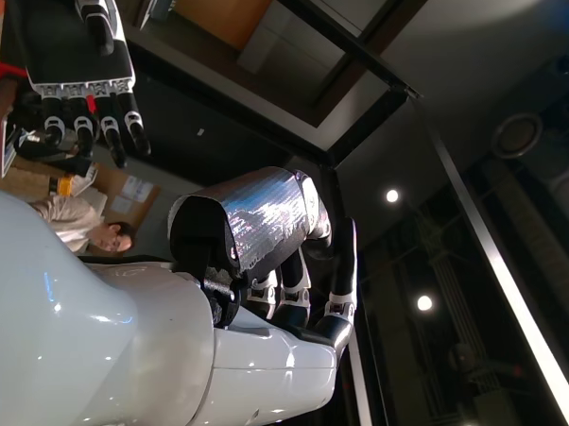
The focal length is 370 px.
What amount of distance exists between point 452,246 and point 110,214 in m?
3.843

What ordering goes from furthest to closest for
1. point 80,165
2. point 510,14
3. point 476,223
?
point 80,165, point 510,14, point 476,223

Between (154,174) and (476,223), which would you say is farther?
(154,174)

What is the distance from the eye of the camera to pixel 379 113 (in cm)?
88.8

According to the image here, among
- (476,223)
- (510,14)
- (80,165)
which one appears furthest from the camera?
(80,165)

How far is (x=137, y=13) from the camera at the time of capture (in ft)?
7.780

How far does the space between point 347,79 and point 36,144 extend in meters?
2.090

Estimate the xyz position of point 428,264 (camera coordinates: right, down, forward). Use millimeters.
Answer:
(1404, 506, 3582)

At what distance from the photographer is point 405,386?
11.202 ft

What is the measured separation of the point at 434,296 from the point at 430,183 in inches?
43.59

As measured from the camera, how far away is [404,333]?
358.8 centimetres

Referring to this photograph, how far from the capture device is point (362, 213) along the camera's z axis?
13.172 ft

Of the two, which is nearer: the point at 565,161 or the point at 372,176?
the point at 565,161

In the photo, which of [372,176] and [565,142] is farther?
[372,176]

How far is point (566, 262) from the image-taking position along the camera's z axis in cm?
259.1

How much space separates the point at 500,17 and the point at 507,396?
2663 mm

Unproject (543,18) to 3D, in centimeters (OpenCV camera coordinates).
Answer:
(172.0, -129.3, 242.2)

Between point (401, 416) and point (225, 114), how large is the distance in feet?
11.356

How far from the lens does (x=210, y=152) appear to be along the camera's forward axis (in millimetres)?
3482

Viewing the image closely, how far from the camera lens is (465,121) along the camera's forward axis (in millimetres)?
3038

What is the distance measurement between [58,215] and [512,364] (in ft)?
10.612

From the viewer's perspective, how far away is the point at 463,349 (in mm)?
3030

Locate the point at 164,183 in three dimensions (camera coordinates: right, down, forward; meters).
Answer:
(-1.136, -0.279, 3.566)
